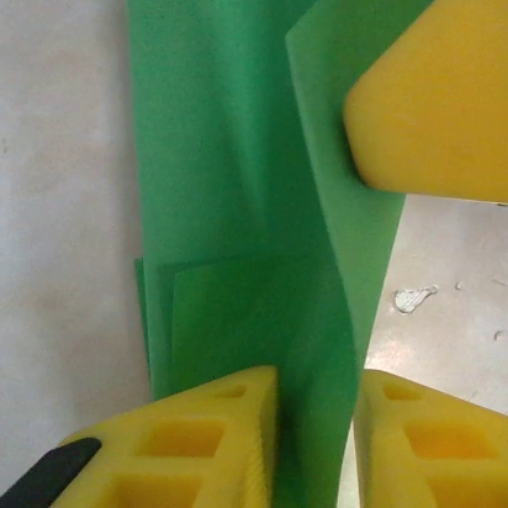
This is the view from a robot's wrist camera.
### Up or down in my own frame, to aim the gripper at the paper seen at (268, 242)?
Move up.

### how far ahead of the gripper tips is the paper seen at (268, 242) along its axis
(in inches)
The paper seen at (268, 242) is 0.6 inches ahead.

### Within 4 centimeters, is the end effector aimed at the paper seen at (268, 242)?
Yep

